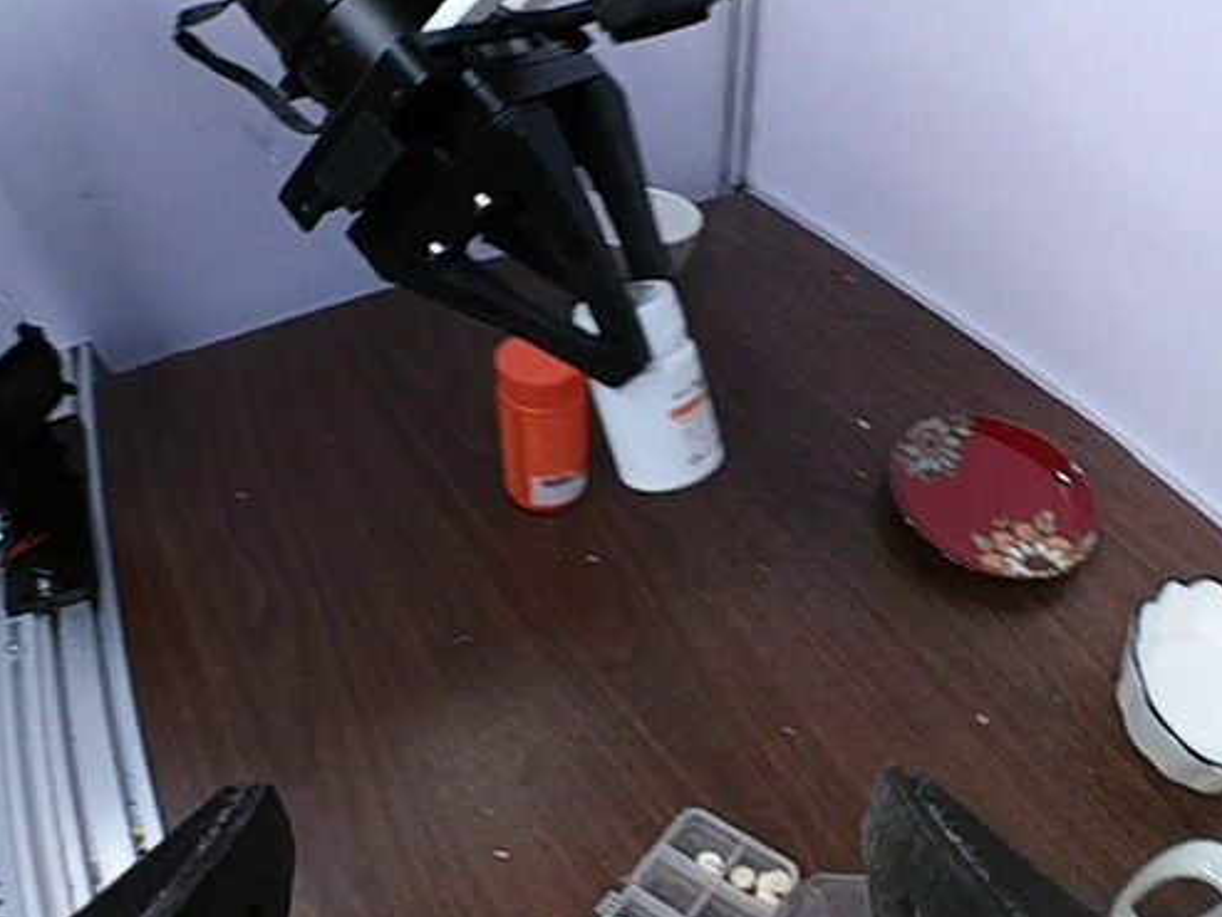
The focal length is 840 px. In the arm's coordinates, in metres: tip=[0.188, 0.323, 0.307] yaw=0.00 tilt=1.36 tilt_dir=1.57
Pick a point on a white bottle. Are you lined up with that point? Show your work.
White bottle: pixel (660, 420)
Going straight down, the gripper lands: below the image
Gap right in the image ~ 0.026 m
Gap up in the image ~ 0.146 m
Image right, in the arm's axes = (cos(yaw), sin(yaw)) = (cos(0.00), sin(0.00)) = (1.000, 0.000)
Image up, in the arm's axes = (-sin(yaw), cos(yaw)) = (0.000, 1.000)
Move = gap right * image right + gap up * image up = 0.026 * (1.000, 0.000) + 0.146 * (0.000, 1.000) = (0.026, 0.146) m
New position = tip + move = (0.188, 0.323) + (0.026, 0.146) = (0.214, 0.469) m
Distance to move = sqrt(0.026**2 + 0.146**2) = 0.148 m
Lined up (within 0.02 m)? 0.148 >= 0.02, so no
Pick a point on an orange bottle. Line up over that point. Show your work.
Orange bottle: pixel (544, 407)
Going straight down, the gripper lands: below the image
Gap right in the image ~ -0.017 m
Gap up in the image ~ 0.341 m
Image right, in the arm's axes = (cos(yaw), sin(yaw)) = (cos(0.00), sin(0.00)) = (1.000, 0.000)
Image up, in the arm's axes = (-sin(yaw), cos(yaw)) = (0.000, 1.000)
Move = gap right * image right + gap up * image up = -0.017 * (1.000, 0.000) + 0.341 * (0.000, 1.000) = (-0.017, 0.341) m
New position = tip + move = (0.188, 0.323) + (-0.017, 0.341) = (0.171, 0.664) m
Distance to move = sqrt((-0.017)**2 + 0.341**2) = 0.341 m
Lined up to begin with (within 0.02 m)? 0.341 >= 0.02, so no
